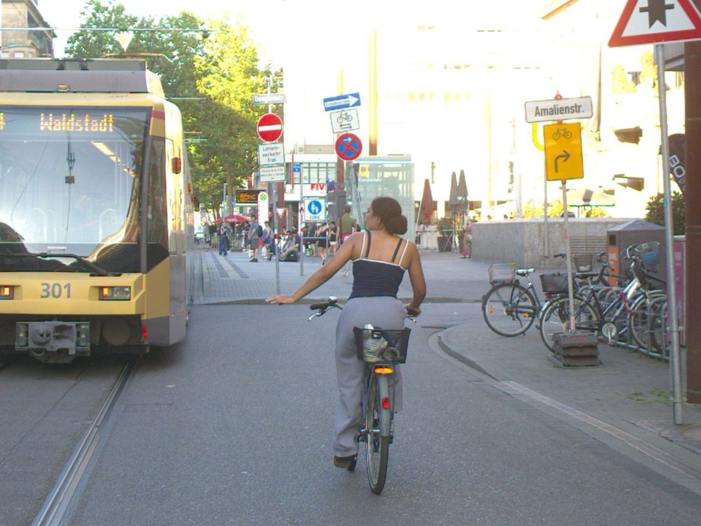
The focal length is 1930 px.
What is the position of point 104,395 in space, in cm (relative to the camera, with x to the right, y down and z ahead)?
(-230, 123, 1794)

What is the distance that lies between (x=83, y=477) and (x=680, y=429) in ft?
17.0

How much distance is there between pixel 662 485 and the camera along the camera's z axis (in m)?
12.0

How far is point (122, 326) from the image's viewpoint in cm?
2027

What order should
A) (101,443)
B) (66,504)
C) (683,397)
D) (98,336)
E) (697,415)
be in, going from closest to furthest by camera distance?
(66,504) → (101,443) → (697,415) → (683,397) → (98,336)

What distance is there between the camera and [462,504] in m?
11.0

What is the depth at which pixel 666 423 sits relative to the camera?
1557cm

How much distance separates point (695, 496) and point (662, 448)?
249 cm

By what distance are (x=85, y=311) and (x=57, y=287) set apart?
14.5 inches

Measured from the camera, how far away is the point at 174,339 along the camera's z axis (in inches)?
796

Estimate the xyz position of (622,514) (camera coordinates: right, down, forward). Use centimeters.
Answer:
(151, 139, 1081)

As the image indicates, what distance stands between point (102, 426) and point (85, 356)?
12.8ft

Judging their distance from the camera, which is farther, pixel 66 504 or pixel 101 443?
pixel 101 443

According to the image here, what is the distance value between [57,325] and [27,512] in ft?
31.1

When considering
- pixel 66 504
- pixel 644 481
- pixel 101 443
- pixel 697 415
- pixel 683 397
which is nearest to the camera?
pixel 66 504

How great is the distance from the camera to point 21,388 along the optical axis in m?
18.6

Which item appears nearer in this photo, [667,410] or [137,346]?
[667,410]

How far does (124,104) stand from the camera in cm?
2010

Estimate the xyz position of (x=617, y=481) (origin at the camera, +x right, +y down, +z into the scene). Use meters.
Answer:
(1.68, 1.36, 12.26)

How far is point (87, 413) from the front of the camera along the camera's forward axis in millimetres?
16226

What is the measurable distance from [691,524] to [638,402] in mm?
7113

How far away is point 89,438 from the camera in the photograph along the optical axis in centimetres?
1427

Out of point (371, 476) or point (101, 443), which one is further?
point (101, 443)
